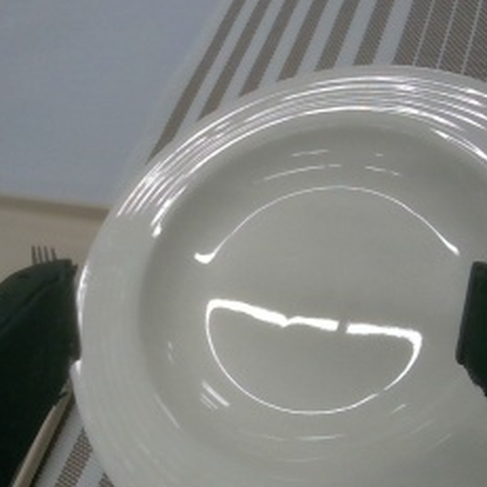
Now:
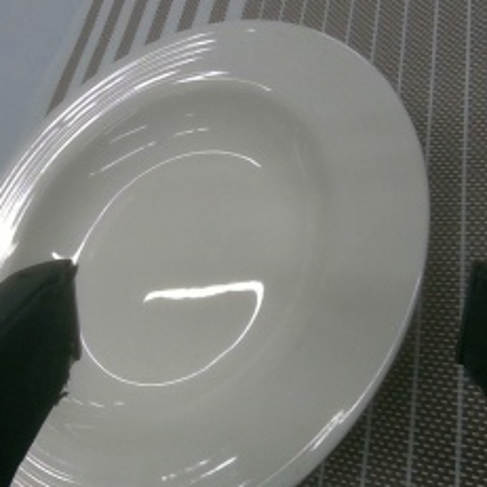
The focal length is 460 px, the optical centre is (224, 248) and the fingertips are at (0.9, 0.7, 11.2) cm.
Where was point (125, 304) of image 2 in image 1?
[261, 320]
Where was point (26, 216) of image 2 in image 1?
[168, 215]
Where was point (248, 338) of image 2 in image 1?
[399, 388]
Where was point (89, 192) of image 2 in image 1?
[229, 202]
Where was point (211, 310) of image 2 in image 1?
[358, 350]
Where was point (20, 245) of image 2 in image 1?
[158, 242]
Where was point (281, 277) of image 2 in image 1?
[445, 331]
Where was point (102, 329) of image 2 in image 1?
[232, 336]
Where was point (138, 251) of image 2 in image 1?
[277, 271]
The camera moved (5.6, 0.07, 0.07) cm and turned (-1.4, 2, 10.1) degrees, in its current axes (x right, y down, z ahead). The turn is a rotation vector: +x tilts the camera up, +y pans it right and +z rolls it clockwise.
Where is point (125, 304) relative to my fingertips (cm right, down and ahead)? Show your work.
Same point in image 1: (261, 320)
Lens distortion: small
Corrected for the turn = (261, 320) rotated by (1.4, -2, -10.1) degrees = (256, 302)
Disparity in x = 256 - 125 = 131 px
Pixels from centre = 256 - 224 = 32 px
Depth = (focal length * move right - pixels from centre * move ahead) / disparity = (460 * 5.6 - 32 * 0.07) / 131 = (2576 - 2.24) / 131 = 2573.76 / 131 = 19.6 cm
Right of the camera = (x - centre x) * depth / focal length = (125 - 224) * 19.6 / 460 = -4.2 cm
Down from the camera = (y - centre y) * depth / focal length = (304 - 248) * 19.6 / 460 = 2.4 cm
From the fingertips = (right, down, depth) - fingertips = (-4.2, 2.4, 19.6) - (0.9, 0.7, 11.2) = (-5.1, 1.7, 8.4) cm
Is that point where the fingertips would close? no
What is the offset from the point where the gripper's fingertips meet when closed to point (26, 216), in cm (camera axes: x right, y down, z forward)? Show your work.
Same point in image 1: (168, 215)
Lens distortion: small
Corrected for the turn = (168, 215) rotated by (1.4, -2, -10.1) degrees = (146, 215)
Disparity in x = 146 - 26 = 120 px
Pixels from centre = 146 - 224 = -78 px
Depth = (focal length * move right - pixels from centre * move ahead) / disparity = (460 * 5.6 - (-78) * 0.07) / 120 = (2576 - (-5.46)) / 120 = 2581.46 / 120 = 21.5 cm
Right of the camera = (x - centre x) * depth / focal length = (26 - 224) * 21.5 / 460 = -9.3 cm
Down from the camera = (y - centre y) * depth / focal length = (216 - 248) * 21.5 / 460 = -1.5 cm
From the fingertips = (right, down, depth) - fingertips = (-9.3, -1.5, 21.5) - (0.9, 0.7, 11.2) = (-10.2, -2.2, 10.3) cm
Is that point where the fingertips would close? no
